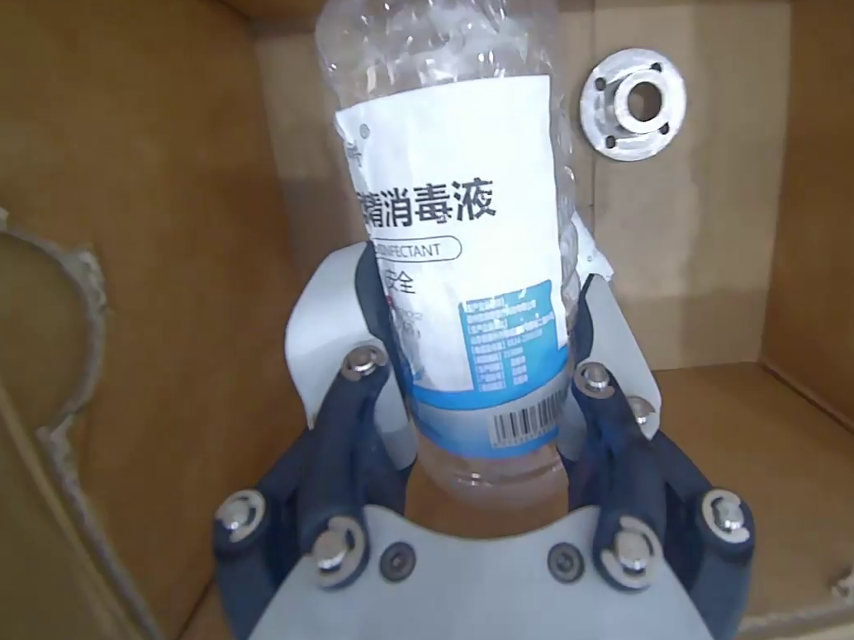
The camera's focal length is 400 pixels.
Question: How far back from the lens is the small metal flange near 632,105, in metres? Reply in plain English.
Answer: From the viewpoint of this photo, the small metal flange near 632,105 is 0.213 m away.

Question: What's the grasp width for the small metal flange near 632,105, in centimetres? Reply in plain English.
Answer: The physical width of the small metal flange near 632,105 comes out to 5.9 cm.

